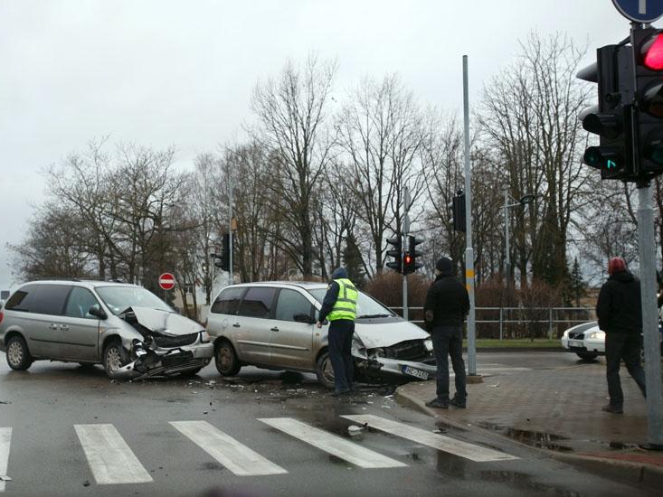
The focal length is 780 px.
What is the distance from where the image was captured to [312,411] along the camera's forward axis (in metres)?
10.2

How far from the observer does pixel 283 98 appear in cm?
4554

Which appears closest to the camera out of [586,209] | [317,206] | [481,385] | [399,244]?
[481,385]

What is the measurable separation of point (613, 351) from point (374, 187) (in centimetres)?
3856

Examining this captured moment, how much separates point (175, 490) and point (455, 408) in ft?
16.4

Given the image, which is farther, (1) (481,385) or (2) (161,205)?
(2) (161,205)

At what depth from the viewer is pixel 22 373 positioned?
1477cm

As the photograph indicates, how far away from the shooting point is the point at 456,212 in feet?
45.0

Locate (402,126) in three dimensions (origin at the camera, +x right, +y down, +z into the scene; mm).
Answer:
(4240, -7220, 46127)

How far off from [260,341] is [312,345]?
51.2 inches

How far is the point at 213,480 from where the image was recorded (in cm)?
624

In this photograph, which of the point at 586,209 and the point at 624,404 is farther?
the point at 586,209

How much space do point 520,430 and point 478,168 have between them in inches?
1424

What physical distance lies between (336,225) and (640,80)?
44.8 meters

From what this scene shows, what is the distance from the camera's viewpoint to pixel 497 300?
30.8m

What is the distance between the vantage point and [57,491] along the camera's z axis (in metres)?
5.85

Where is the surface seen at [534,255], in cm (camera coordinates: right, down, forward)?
(1119, 37, 4299)

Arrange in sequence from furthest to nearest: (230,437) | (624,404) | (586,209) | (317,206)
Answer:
(317,206) > (586,209) > (624,404) > (230,437)

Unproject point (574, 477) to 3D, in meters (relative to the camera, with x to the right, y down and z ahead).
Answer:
(2.03, 1.91, 6.50)

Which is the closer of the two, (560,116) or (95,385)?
(95,385)

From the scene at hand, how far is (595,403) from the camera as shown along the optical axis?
1044 cm

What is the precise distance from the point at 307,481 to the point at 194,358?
812 centimetres

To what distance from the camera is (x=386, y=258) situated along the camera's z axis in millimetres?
48027
